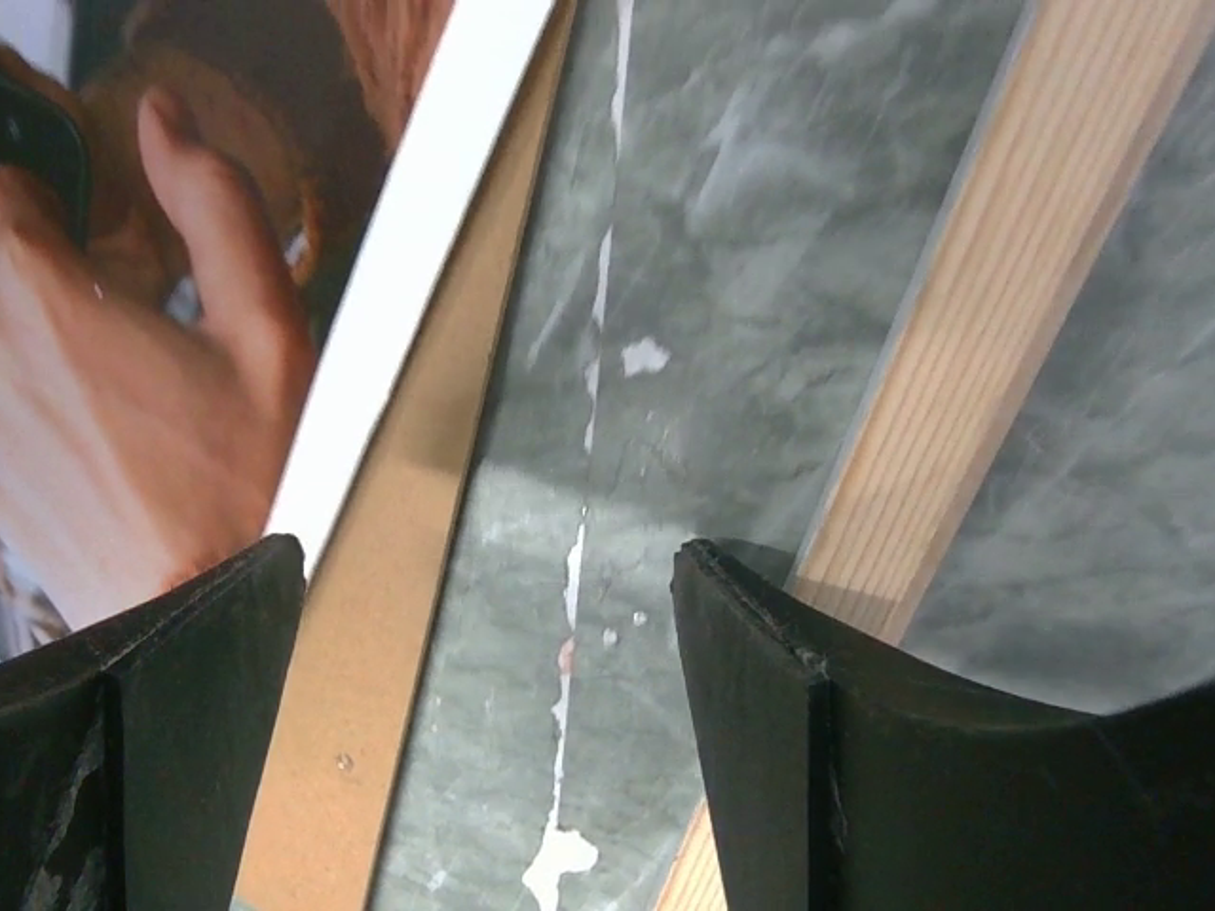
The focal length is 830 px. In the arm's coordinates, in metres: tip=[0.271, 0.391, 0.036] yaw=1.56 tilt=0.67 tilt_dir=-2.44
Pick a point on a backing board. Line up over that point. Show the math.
Backing board: at (420, 513)
Where the gripper would land: (540, 509)
Gap right in the image: about -0.027 m
Gap up in the image: about -0.005 m
Image right, in the arm's axes = (cos(yaw), sin(yaw)) = (cos(1.56), sin(1.56)) = (0.011, 1.000)
Image up, in the arm's axes = (-sin(yaw), cos(yaw)) = (-1.000, 0.011)
Move = gap right * image right + gap up * image up = -0.027 * (0.011, 1.000) + (-0.005) * (-1.000, 0.011) = (0.005, -0.027) m
New position = tip + move = (0.271, 0.391) + (0.005, -0.027) = (0.276, 0.364) m
Distance to move = sqrt(0.005^2 + (-0.027)^2) = 0.027 m
Already lined up (within 0.02 m)? 0.027 >= 0.02, so no
